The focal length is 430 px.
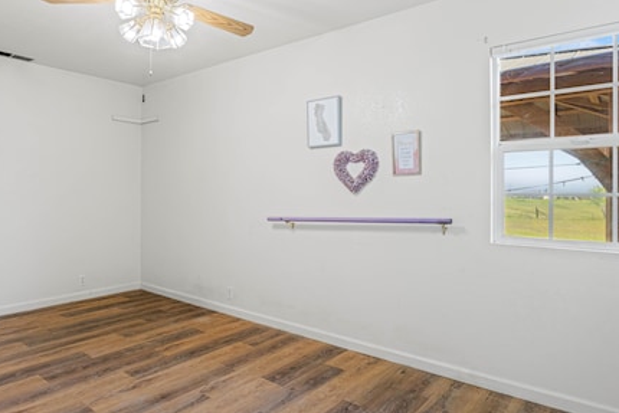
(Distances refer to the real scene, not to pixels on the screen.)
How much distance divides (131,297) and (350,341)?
287cm

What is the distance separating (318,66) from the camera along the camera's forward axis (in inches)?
146

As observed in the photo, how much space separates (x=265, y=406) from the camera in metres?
2.63

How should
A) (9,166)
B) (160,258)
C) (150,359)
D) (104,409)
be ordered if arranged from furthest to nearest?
(160,258) > (9,166) > (150,359) > (104,409)

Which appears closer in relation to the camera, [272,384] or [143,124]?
[272,384]

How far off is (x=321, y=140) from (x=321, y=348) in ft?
5.74

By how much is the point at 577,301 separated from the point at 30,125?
5.07 metres

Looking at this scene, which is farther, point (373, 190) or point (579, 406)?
point (373, 190)

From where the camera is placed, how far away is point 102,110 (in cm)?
497

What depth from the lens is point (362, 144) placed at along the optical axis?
3505mm

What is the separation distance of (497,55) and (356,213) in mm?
1511

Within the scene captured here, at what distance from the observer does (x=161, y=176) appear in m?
5.16

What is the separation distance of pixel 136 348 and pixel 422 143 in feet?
9.09

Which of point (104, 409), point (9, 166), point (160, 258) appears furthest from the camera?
point (160, 258)

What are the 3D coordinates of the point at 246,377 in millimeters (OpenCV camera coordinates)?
(-446, 1189, 3016)

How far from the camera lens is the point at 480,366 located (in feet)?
9.79

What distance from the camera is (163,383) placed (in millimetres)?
2870

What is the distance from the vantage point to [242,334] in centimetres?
388

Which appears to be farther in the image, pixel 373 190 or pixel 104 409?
pixel 373 190

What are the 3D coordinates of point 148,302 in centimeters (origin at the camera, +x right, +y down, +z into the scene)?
(-184, 109, 482)

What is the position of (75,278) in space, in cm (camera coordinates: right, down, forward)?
(-271, 83, 481)

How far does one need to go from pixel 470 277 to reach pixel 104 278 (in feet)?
13.6

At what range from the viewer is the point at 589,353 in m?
2.62
